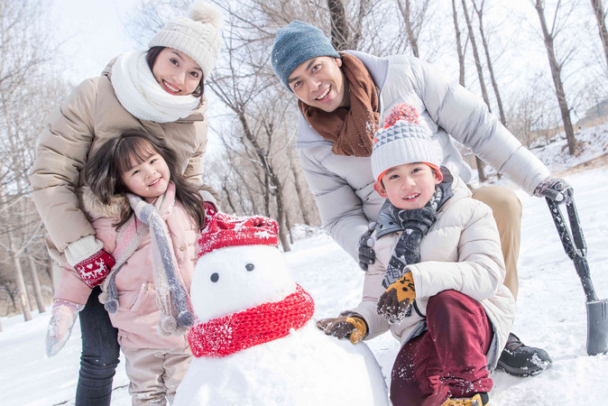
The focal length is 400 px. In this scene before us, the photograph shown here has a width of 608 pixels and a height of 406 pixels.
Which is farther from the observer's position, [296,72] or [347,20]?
[347,20]

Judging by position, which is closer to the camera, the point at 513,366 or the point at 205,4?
the point at 513,366

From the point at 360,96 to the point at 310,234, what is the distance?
19342mm

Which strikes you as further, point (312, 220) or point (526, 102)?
point (312, 220)

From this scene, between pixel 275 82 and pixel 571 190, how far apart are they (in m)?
7.23

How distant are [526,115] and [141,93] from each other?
97.9ft

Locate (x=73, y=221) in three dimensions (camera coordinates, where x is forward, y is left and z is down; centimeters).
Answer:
(176, 101, 8)

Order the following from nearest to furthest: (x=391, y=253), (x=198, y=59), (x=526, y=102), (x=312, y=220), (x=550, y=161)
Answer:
(x=391, y=253) → (x=198, y=59) → (x=550, y=161) → (x=526, y=102) → (x=312, y=220)

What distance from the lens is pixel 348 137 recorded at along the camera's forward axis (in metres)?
2.04

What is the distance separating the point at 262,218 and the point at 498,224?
3.84ft

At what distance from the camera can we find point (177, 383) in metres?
1.89

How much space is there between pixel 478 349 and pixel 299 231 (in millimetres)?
21382

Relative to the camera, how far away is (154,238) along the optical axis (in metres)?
1.72

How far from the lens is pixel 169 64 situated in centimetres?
202

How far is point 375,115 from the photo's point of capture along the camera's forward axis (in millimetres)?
2043

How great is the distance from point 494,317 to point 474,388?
31 cm

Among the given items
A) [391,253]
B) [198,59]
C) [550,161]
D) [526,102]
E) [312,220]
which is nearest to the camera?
[391,253]

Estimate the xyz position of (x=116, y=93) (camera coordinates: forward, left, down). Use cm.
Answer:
(197, 92, -54)

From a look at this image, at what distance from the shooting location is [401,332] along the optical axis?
68.8 inches

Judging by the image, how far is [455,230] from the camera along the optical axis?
1.53 metres

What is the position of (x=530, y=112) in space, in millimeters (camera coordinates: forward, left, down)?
(26661, -15100, -6033)

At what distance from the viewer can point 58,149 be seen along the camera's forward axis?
1.86 metres

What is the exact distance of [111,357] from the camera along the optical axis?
1.88m
